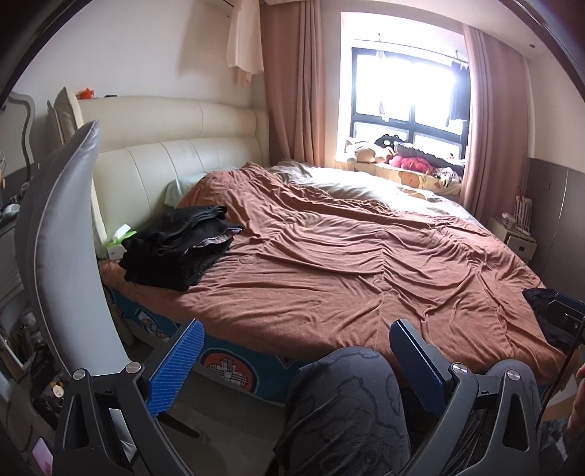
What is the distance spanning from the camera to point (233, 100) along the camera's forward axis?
145.6cm

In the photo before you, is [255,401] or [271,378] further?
[255,401]

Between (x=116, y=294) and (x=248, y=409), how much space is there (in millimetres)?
594

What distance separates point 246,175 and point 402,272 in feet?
2.998

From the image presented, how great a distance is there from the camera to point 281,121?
1.711m

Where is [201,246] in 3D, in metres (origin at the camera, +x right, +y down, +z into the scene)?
(-0.219, -0.019, 0.504)

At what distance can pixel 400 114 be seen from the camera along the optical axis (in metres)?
2.051

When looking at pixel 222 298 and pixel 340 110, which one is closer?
pixel 222 298

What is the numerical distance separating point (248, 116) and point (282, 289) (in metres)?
1.628

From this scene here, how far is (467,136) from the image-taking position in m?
1.739

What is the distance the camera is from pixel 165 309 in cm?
46.4

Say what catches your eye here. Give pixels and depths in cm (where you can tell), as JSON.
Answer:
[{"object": "white nightstand", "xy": [519, 237]}, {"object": "brown quilt", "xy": [347, 256], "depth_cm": 71.7}, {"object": "loose black garment", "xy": [541, 311]}, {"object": "cream headboard", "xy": [176, 157], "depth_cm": 94.6}]

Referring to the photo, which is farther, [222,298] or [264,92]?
[264,92]

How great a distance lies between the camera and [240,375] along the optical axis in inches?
19.35

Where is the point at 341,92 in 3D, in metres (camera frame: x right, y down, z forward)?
(0.425, -1.449, 1.607)

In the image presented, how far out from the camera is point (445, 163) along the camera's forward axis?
1.621 meters

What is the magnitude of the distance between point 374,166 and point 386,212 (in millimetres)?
851

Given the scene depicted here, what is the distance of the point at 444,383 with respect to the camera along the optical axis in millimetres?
62
